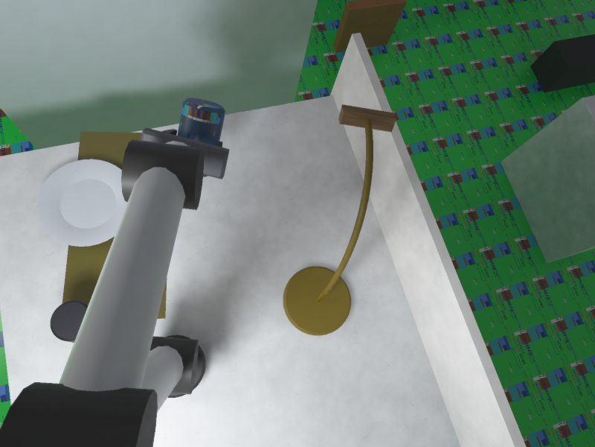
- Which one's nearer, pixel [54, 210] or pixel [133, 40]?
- Pixel [54, 210]
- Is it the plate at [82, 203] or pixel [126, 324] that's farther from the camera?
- The plate at [82, 203]
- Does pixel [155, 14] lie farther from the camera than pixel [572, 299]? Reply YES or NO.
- NO
